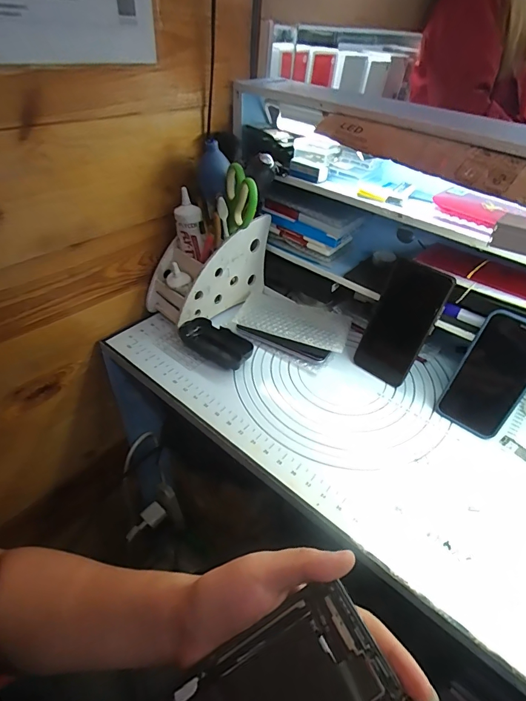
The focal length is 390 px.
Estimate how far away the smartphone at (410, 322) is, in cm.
51.3
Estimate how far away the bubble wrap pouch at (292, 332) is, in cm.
59.9
